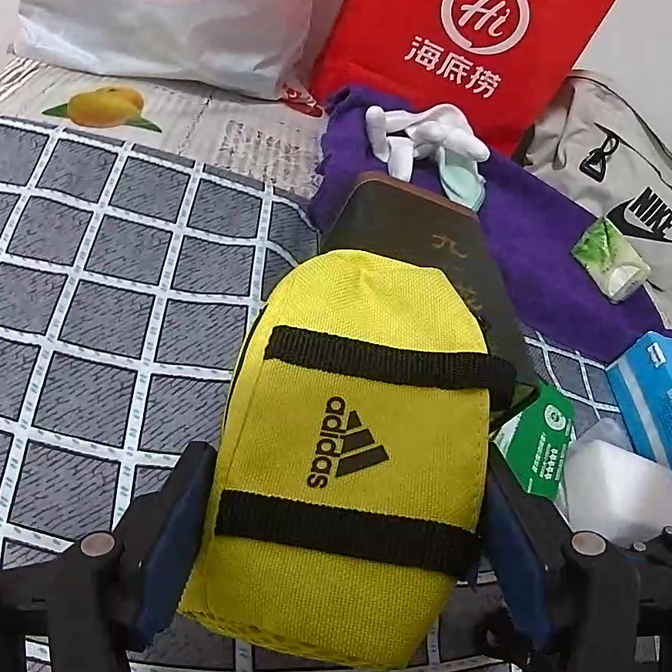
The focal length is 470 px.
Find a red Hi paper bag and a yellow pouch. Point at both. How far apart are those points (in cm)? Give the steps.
Red Hi paper bag: at (475, 5), depth ≈ 34.0 cm
Yellow pouch: at (339, 543), depth ≈ 9.5 cm
Difference in the image plane ≈ 35.8 cm
Depth difference = 34.0 - 9.5 = 24.5 cm
Straight-line distance = √(difference in the image plane² + depth difference²) = √(35.8² + 24.5²) = 43.4 cm
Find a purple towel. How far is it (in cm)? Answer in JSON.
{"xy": [531, 226], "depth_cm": 44.0}
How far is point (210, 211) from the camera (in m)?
0.237
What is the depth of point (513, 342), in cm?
19.6
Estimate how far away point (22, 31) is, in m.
0.269
